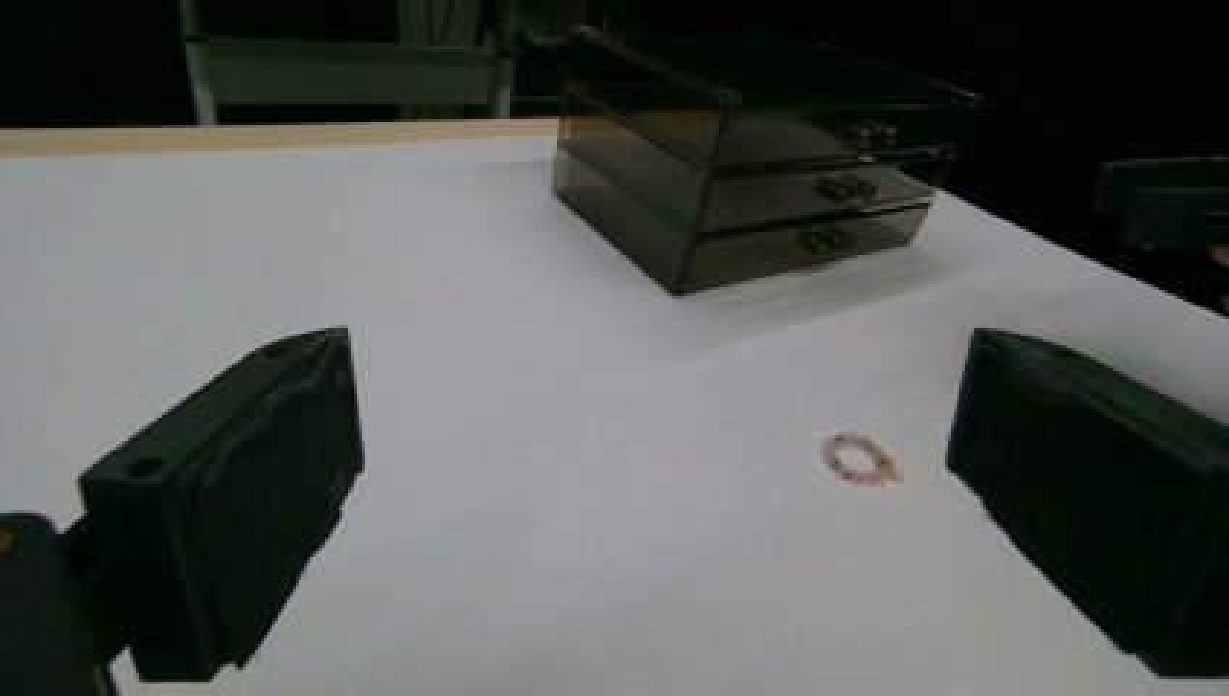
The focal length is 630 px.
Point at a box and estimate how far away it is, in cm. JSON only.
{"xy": [752, 155], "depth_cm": 30.9}
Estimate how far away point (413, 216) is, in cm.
35.6
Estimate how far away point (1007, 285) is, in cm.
44.2
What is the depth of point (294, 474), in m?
0.07
